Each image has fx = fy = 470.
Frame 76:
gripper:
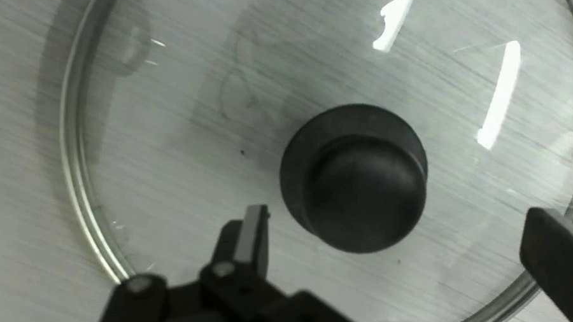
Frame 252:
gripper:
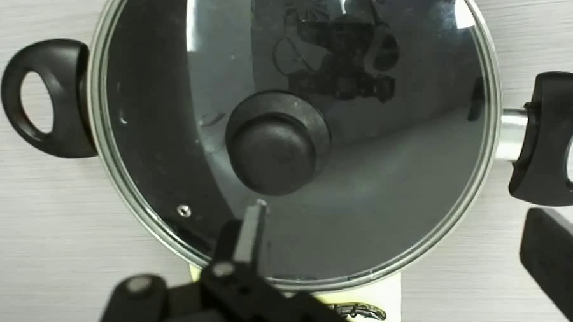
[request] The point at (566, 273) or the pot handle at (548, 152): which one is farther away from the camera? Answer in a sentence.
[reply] As for the point at (566, 273) and the pot handle at (548, 152), the farther away is the pot handle at (548, 152).
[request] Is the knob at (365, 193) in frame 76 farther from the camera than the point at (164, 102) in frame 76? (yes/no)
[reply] no
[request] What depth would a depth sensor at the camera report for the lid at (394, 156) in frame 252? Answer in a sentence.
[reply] The depth of the lid at (394, 156) in frame 252 is 28.1 cm.
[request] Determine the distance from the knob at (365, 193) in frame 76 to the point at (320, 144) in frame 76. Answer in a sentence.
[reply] The direct distance between the knob at (365, 193) in frame 76 and the point at (320, 144) in frame 76 works out to 2.5 cm.
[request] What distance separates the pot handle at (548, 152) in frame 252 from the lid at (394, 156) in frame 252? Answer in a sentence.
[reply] The actual distance between the pot handle at (548, 152) in frame 252 and the lid at (394, 156) in frame 252 is close to 8.7 cm.
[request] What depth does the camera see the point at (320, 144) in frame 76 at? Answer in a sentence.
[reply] In camera coordinates, the point at (320, 144) in frame 76 has a depth of 17.5 cm.
